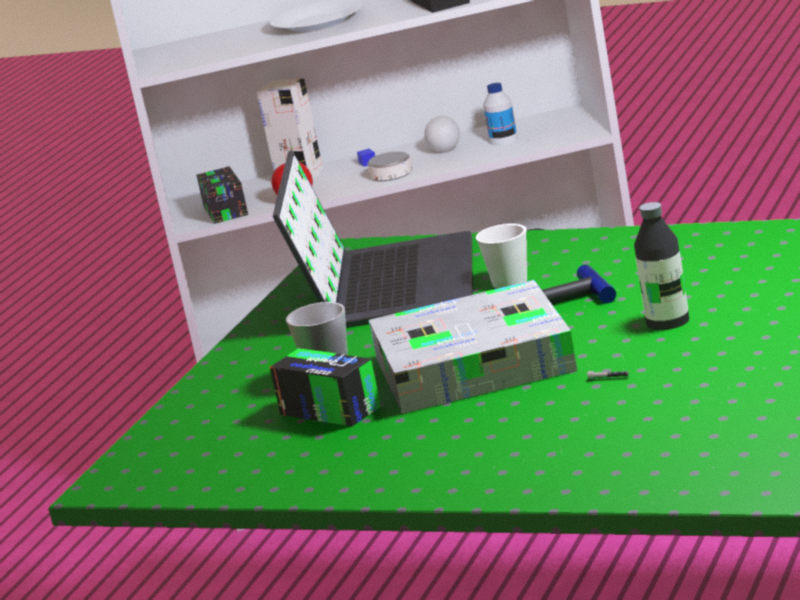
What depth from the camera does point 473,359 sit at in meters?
3.004

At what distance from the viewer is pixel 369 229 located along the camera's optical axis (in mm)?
4575

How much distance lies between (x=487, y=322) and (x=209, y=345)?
1.545 metres

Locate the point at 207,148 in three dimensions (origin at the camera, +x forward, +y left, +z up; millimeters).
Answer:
(4463, 391, 307)

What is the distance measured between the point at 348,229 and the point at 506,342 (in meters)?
1.586

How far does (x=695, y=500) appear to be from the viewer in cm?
261.8

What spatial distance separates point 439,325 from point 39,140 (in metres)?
4.688

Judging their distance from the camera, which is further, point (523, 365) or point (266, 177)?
point (266, 177)

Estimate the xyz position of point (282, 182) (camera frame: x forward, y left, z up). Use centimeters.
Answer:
(342.5, 18.3, 18.3)

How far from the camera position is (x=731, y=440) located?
274.9cm

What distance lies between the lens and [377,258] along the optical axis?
3.573m

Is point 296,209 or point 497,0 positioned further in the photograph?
point 497,0

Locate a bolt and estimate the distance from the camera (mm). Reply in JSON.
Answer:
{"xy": [594, 375], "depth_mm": 2993}

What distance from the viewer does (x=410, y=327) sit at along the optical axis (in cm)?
313.3

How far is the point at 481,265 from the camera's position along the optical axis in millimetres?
3491

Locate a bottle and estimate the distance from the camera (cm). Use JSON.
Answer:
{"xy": [660, 271], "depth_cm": 307.9}

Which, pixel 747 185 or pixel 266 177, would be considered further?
pixel 747 185

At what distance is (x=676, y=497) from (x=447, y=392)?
0.476 metres

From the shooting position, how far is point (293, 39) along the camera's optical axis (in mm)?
4208
